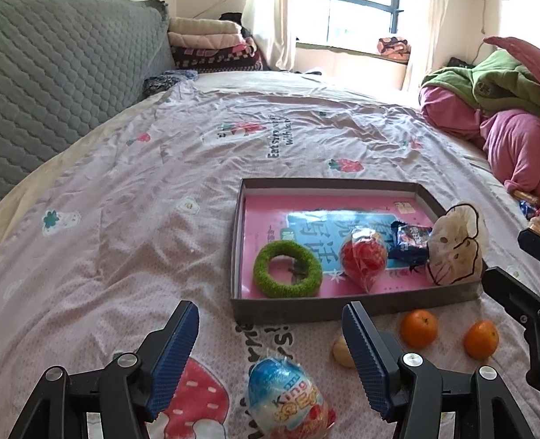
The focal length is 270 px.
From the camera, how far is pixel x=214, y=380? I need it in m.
0.188 m.
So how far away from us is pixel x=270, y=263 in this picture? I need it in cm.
30.2 cm.
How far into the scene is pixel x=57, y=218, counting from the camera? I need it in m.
0.343 m.
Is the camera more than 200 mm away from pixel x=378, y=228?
Yes.
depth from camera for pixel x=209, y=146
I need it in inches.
21.7 in.
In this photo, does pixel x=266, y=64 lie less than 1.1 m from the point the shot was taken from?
No.
